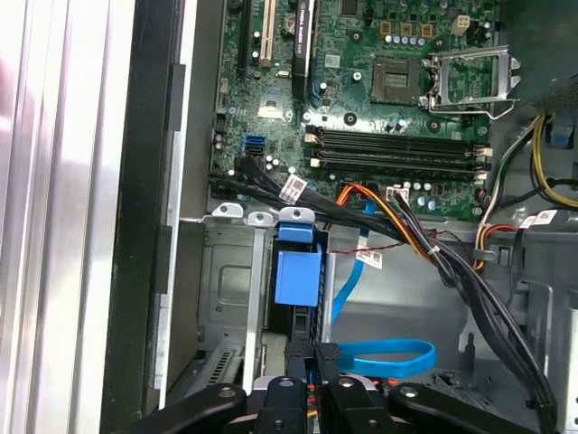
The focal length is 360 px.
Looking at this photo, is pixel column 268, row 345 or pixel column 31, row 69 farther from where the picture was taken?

Pixel column 31, row 69.

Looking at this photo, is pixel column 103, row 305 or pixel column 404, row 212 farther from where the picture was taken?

Pixel column 103, row 305.

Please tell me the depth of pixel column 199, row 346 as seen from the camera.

Approximately 33.4 centimeters.

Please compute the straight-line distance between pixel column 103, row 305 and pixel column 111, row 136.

Approximately 16.2 centimeters.

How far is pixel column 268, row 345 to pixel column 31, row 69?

Approximately 36.1 centimeters.

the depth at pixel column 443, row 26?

Approximately 32.0 centimeters.

